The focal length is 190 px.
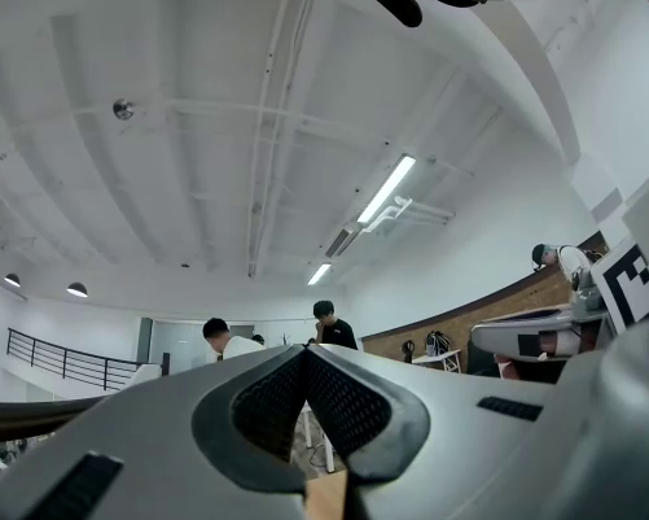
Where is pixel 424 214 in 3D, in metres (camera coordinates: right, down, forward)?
(1.466, -0.646, 2.662)

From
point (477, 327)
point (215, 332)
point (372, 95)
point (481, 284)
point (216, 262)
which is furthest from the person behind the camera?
point (216, 262)

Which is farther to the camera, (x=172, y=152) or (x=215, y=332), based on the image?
(x=172, y=152)

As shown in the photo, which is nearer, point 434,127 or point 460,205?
point 434,127

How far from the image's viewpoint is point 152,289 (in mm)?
3748

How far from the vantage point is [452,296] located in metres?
2.842

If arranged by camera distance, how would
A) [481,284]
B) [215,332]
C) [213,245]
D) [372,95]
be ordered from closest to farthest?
[215,332], [372,95], [481,284], [213,245]

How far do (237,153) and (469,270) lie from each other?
3.600m

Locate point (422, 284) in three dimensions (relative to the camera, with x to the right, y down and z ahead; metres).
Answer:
(1.795, 0.459, 3.386)

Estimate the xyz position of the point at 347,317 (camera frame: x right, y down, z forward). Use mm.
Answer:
(694, 1678, 5632)

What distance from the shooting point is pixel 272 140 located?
6.010 feet

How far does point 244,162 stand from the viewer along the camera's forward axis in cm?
221.1

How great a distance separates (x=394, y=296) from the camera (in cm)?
404.8

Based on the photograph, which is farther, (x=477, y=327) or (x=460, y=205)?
(x=460, y=205)

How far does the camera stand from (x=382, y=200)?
2.369 m

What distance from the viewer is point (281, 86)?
4.790 feet

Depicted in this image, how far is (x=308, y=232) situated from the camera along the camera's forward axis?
12.349ft

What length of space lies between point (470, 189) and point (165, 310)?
6.581 m

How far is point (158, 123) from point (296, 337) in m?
5.058

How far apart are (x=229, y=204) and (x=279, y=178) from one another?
105.5 cm

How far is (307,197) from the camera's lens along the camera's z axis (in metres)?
2.924

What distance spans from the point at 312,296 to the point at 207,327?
14.142ft

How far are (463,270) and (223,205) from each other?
3898 mm
